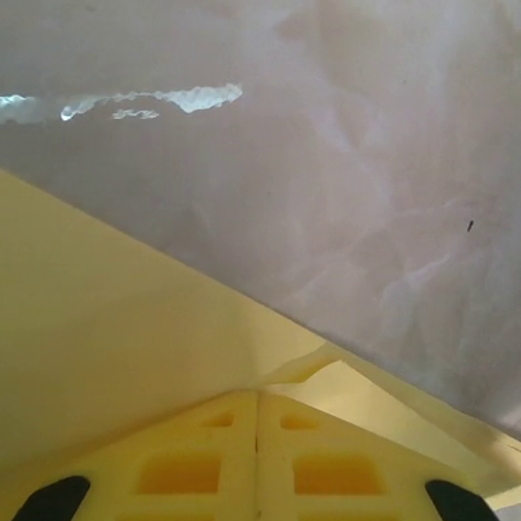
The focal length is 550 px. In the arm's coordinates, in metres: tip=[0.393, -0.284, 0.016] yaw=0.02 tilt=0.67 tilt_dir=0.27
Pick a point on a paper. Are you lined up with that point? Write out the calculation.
Paper: pixel (50, 335)
Where the gripper would land, going straight down: (256, 421)
Error right in the picture ≈ -0.032 m
Error up in the picture ≈ 0.027 m
Picture right, in the arm's axes = (cos(yaw), sin(yaw)) = (cos(0.02), sin(0.02)) = (1.000, 0.020)
Picture up, in the arm's axes = (-sin(yaw), cos(yaw)) = (-0.020, 1.000)
Move = error right × picture right + error up × picture up = -0.032 × (1.000, 0.020) + 0.027 × (-0.020, 1.000) = (-0.033, 0.026) m
Target = tip + move = (0.393, -0.284) + (-0.033, 0.026) = (0.360, -0.258) m
Distance to move = √((-0.033)² + 0.026²) = 0.042 m
Lined up (within 0.02 m)? 0.042 ≥ 0.02, so no
